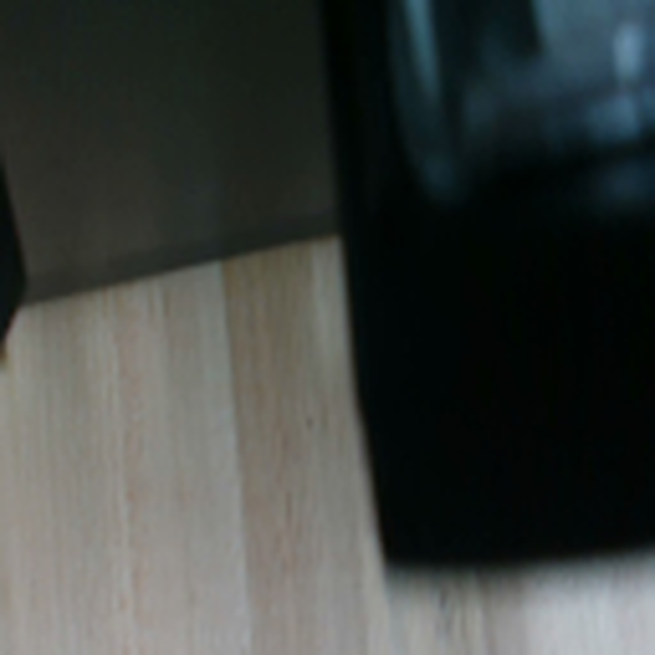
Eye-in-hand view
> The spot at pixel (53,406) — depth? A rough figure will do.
Maybe 7 in.
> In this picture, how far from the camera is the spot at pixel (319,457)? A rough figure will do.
Estimated at 7 in.
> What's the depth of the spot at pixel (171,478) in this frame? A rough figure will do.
7 in.
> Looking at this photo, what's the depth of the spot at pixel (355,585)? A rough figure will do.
It's about 7 in away.
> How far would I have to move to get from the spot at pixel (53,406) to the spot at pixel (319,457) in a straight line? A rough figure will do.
Looks like 3 in.
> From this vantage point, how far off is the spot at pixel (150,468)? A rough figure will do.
7 in or so.
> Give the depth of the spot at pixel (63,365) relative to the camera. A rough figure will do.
Approximately 7 in.
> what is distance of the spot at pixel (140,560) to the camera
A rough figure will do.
Its depth is about 7 in.
